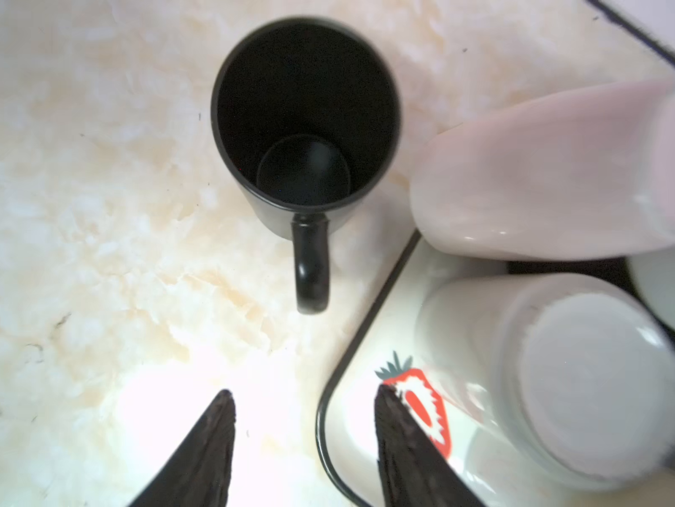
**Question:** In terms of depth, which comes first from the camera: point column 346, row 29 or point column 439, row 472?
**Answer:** point column 439, row 472

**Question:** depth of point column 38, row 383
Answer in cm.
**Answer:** about 17.3 centimetres

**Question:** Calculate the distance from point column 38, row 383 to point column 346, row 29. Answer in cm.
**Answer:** about 27.6 centimetres

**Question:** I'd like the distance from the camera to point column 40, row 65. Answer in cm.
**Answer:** about 18.8 centimetres

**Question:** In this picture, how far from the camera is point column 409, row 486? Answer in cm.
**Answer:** about 7.2 centimetres

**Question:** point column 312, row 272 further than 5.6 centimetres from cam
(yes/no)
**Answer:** yes

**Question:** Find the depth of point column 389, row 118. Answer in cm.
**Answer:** about 12.5 centimetres

